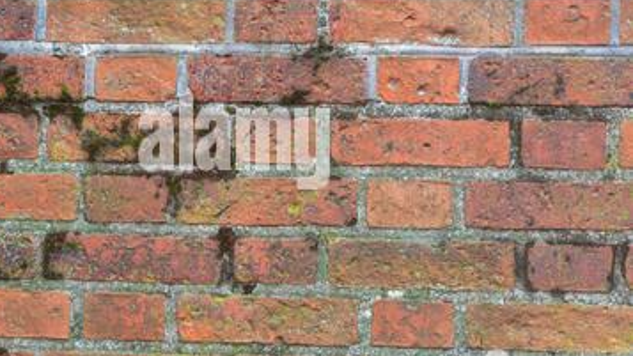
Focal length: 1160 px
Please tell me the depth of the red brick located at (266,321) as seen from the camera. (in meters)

It's 1.378 m away.

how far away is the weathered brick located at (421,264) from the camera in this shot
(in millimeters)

1367 mm, roughly.

